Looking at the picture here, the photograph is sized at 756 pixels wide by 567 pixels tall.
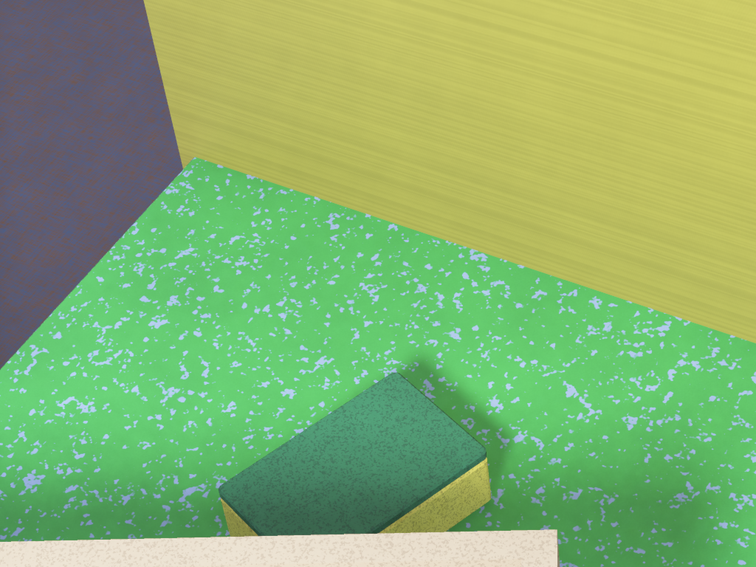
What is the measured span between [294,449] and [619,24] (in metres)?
0.26

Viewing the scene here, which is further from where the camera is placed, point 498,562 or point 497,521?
point 497,521

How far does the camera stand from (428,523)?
1.01 meters

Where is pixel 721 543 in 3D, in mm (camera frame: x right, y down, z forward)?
(168, 127, 1003)

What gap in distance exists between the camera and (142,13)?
8.225 feet

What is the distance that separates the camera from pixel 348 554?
31.70 inches

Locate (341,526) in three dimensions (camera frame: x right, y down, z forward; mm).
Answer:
(-18, 117, 985)

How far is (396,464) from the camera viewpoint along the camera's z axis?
1.01m

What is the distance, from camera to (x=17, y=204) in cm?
228.3

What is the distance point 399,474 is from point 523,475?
0.250 ft

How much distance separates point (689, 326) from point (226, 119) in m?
0.30

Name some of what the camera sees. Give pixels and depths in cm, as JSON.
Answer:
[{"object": "sponge", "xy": [364, 472], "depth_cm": 100.8}]

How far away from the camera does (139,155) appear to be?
232.0cm

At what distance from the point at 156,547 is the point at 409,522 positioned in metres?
0.21

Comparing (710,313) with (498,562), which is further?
(710,313)

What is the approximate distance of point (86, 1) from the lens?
2.54 m

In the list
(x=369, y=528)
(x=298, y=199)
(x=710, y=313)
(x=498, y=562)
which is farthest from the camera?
(x=298, y=199)

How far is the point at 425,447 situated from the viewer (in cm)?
101.5
